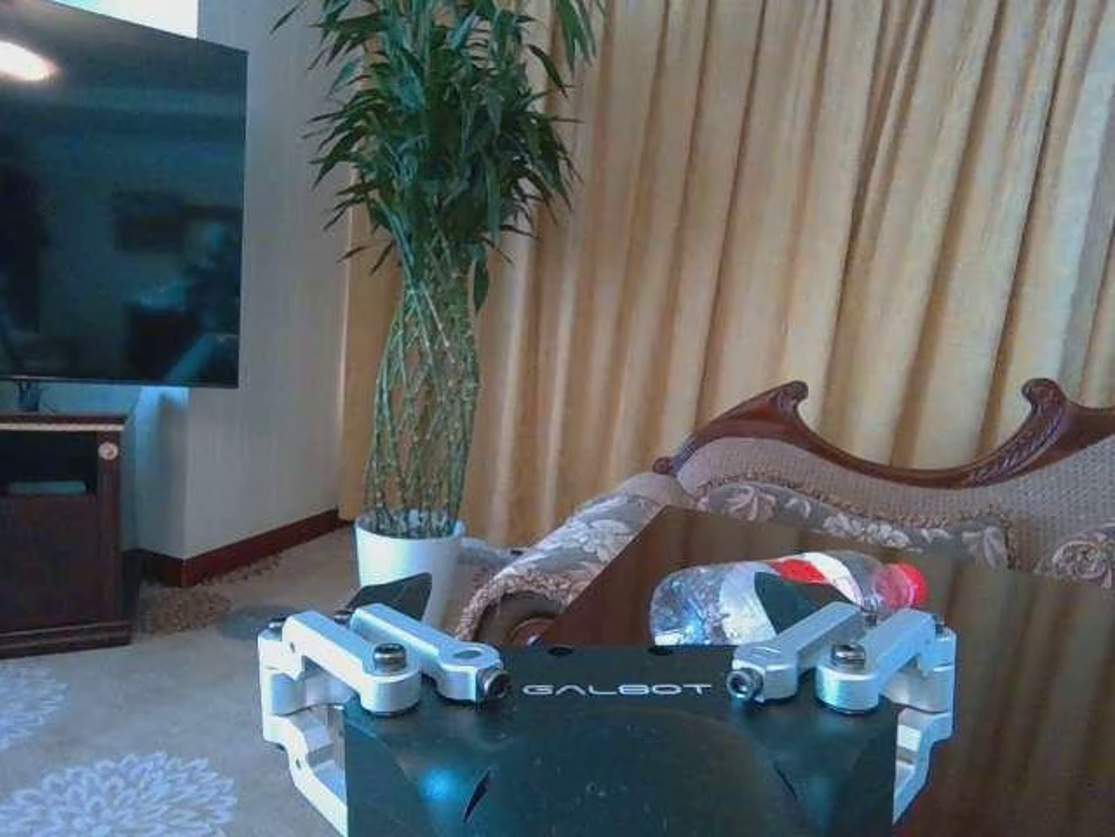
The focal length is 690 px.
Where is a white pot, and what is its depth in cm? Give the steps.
Location: (385, 558)
Opposite edges: (359, 568), (453, 574)
Apparent size = √((453 − 359)² + (574 − 568)²) = 94 px
Physical size ≈ 27.3 cm
Depth = focal length × physical size ÷ apparent size = 690 × 27.3 ÷ 94 = 200.4 cm
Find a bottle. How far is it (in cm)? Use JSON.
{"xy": [702, 605], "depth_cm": 36.4}
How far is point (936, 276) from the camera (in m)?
2.131
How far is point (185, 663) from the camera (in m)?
1.815
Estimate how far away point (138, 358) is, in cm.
185.8
